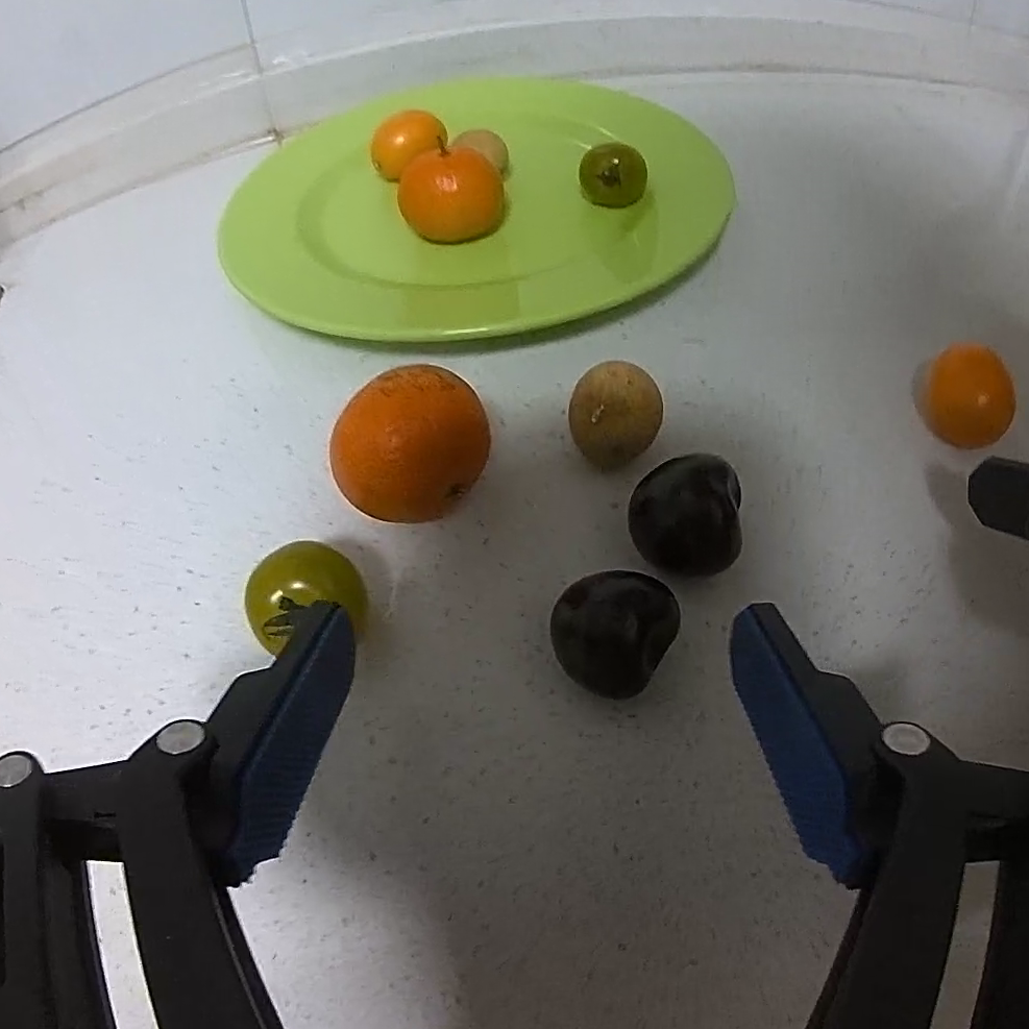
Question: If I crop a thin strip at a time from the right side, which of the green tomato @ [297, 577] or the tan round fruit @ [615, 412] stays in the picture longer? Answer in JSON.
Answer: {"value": "the green tomato"}

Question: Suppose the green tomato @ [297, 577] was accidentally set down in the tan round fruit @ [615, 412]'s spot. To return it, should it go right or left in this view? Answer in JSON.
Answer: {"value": "left"}

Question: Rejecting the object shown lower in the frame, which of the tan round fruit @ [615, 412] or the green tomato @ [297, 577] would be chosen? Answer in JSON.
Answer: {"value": "the tan round fruit"}

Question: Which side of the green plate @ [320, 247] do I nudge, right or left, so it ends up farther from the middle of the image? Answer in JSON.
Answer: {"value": "right"}

